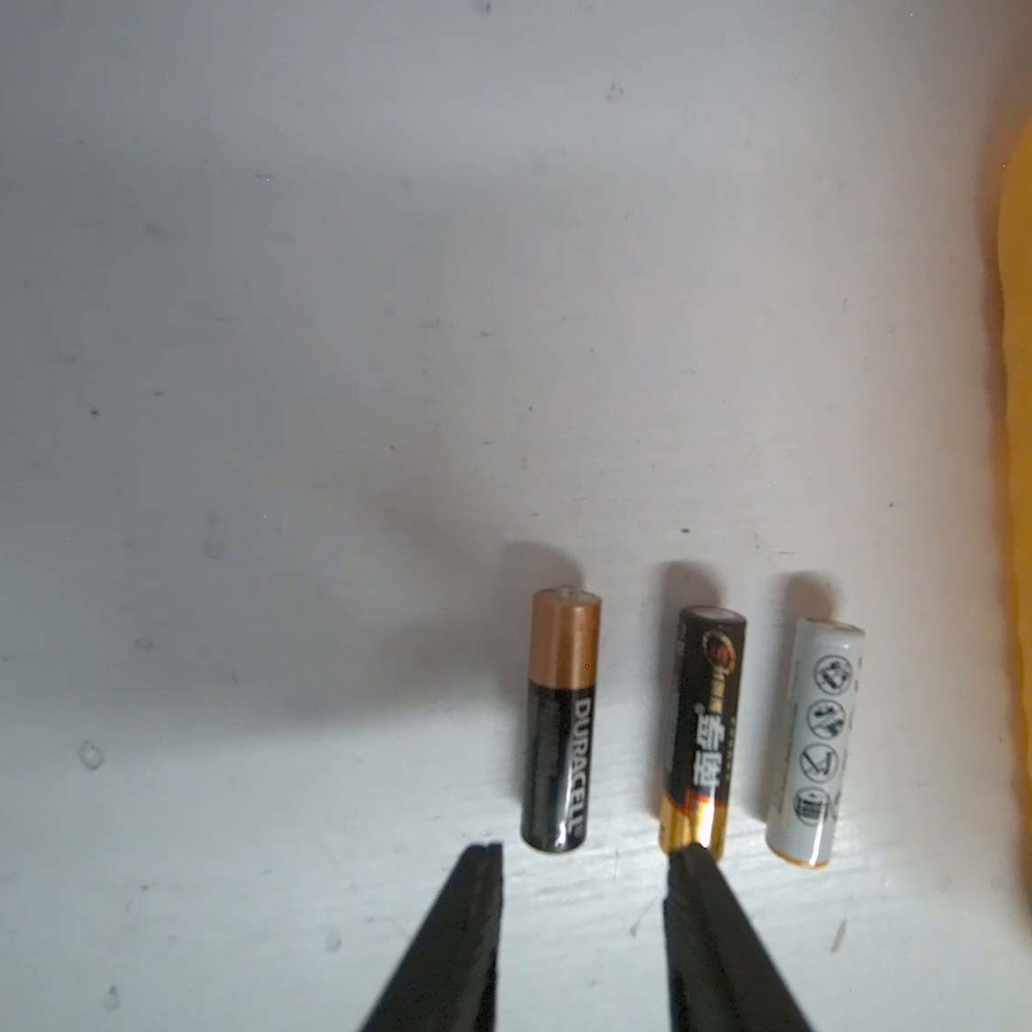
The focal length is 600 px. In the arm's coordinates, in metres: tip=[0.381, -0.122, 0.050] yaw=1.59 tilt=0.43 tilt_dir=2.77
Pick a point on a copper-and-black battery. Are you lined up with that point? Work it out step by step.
Copper-and-black battery: at (559, 735)
Where the gripper would land: (567, 787)
Offset right in the image ~ -0.002 m
Offset up in the image ~ 0.011 m
Image right, in the arm's axes = (cos(yaw), sin(yaw)) = (cos(1.59), sin(1.59)) = (-0.019, 1.000)
Image up, in the arm's axes = (-sin(yaw), cos(yaw)) = (-1.000, -0.019)
Move = offset right * image right + offset up * image up = -0.002 * (-0.019, 1.000) + 0.011 * (-1.000, -0.019) = (-0.011, -0.002) m
New position = tip + move = (0.381, -0.122) + (-0.011, -0.002) = (0.370, -0.124) m
Distance to move = sqrt((-0.011)**2 + (-0.002)**2) = 0.011 m
Lined up (within 0.02 m)? 0.011 < 0.02, so yes
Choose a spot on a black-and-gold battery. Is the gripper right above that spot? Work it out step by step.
Black-and-gold battery: at (704, 726)
Where the gripper would land: (567, 787)
Offset right in the image ~ 0.028 m
Offset up in the image ~ 0.010 m
Image right, in the arm's axes = (cos(yaw), sin(yaw)) = (cos(1.59), sin(1.59)) = (-0.019, 1.000)
Image up, in the arm's axes = (-sin(yaw), cos(yaw)) = (-1.000, -0.019)
Move = offset right * image right + offset up * image up = 0.028 * (-0.019, 1.000) + 0.010 * (-1.000, -0.019) = (-0.011, 0.028) m
New position = tip + move = (0.381, -0.122) + (-0.011, 0.028) = (0.370, -0.094) m
Distance to move = sqrt((-0.011)**2 + 0.028**2) = 0.030 m
Lined up (within 0.02 m)? 0.030 >= 0.02, so no
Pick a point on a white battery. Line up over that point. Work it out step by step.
White battery: at (817, 740)
Where the gripper would land: (567, 787)
Offset right in the image ~ 0.052 m
Offset up in the image ~ 0.007 m
Image right, in the arm's axes = (cos(yaw), sin(yaw)) = (cos(1.59), sin(1.59)) = (-0.019, 1.000)
Image up, in the arm's axes = (-sin(yaw), cos(yaw)) = (-1.000, -0.019)
Move = offset right * image right + offset up * image up = 0.052 * (-0.019, 1.000) + 0.007 * (-1.000, -0.019) = (-0.008, 0.052) m
New position = tip + move = (0.381, -0.122) + (-0.008, 0.052) = (0.373, -0.070) m
Distance to move = sqrt((-0.008)**2 + 0.052**2) = 0.053 m
Already lined up (within 0.02 m)? 0.053 >= 0.02, so no
